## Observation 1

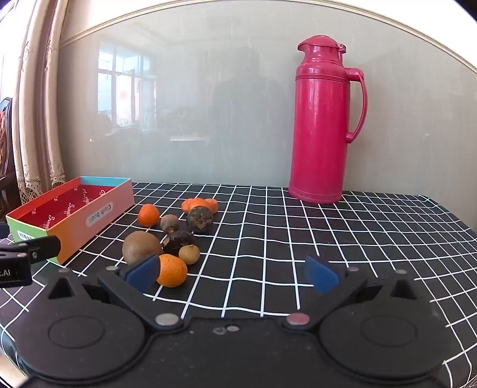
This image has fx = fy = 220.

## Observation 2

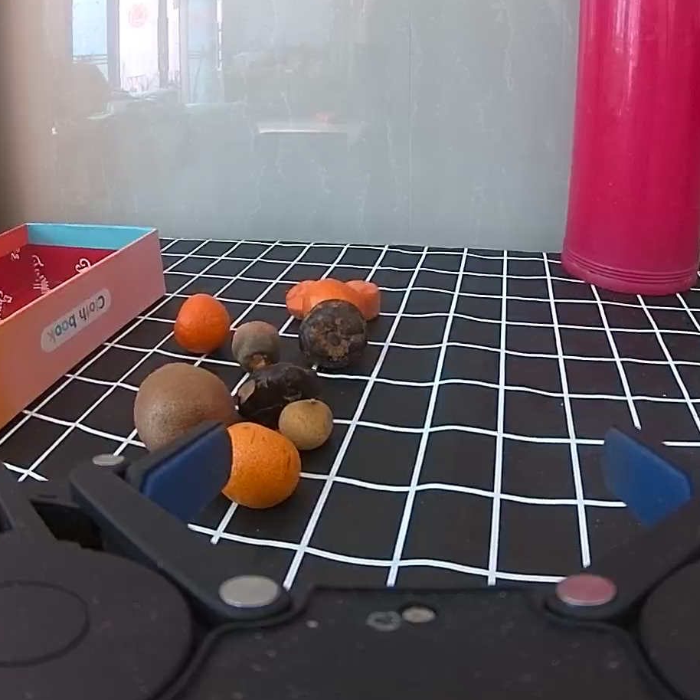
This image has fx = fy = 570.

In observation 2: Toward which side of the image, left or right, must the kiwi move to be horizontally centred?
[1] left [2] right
[2] right
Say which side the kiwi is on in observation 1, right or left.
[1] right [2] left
[2] left
